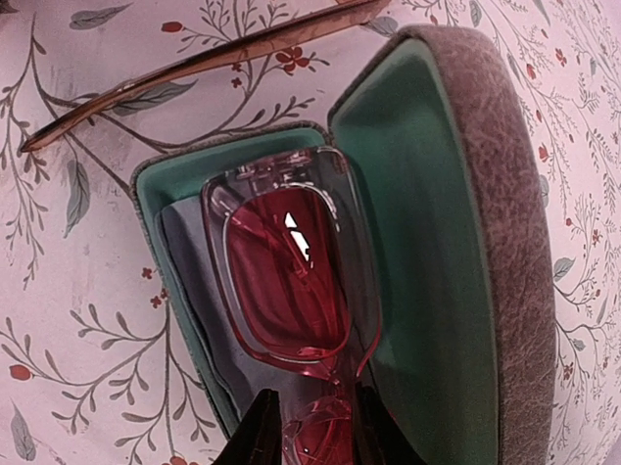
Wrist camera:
[INFO] spatial distance the surface at column 96, row 19 to the open grey-brown case at column 486, row 223: 148 mm
[INFO] spatial distance the surface at column 88, row 39 to the surface at column 275, row 412: 147 mm
[INFO] spatial distance the surface at column 59, row 27 to the surface at column 557, row 205: 280 mm
[INFO] spatial distance the surface at column 309, row 120 to the surface at column 280, row 255: 58 mm
[INFO] farther from viewpoint the surface at column 59, row 27 vs the open grey-brown case at column 486, row 223: the surface at column 59, row 27
